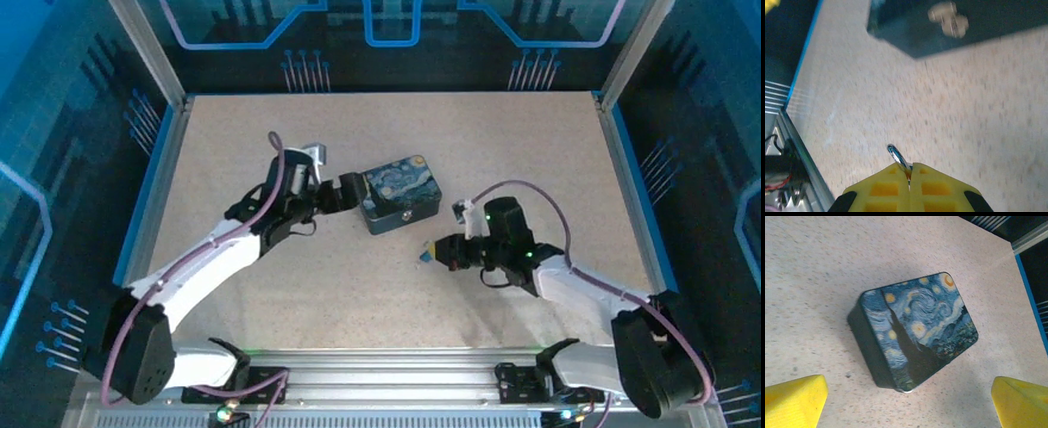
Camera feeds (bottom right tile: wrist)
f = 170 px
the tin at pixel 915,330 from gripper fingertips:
5 inches.
